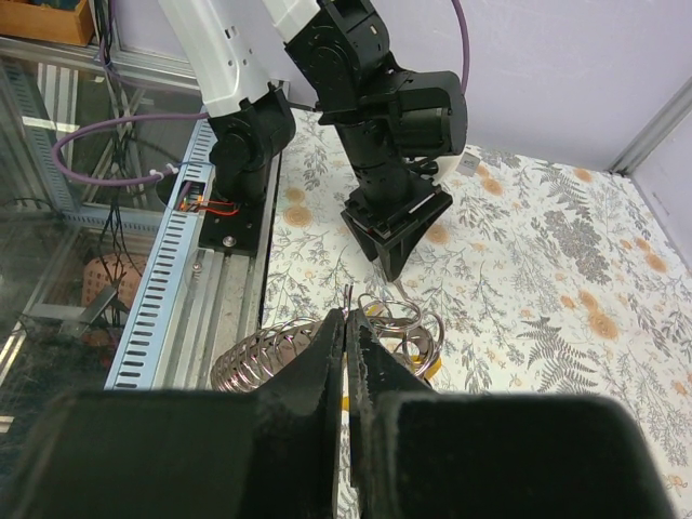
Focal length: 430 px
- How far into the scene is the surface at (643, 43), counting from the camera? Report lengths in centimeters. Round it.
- 71 cm
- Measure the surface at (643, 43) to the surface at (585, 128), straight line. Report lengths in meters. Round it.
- 0.17 m
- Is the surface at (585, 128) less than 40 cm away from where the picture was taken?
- no
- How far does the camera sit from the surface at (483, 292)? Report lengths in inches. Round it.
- 22 in
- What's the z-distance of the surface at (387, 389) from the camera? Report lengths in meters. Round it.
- 0.08 m
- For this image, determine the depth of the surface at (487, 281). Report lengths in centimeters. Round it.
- 58 cm
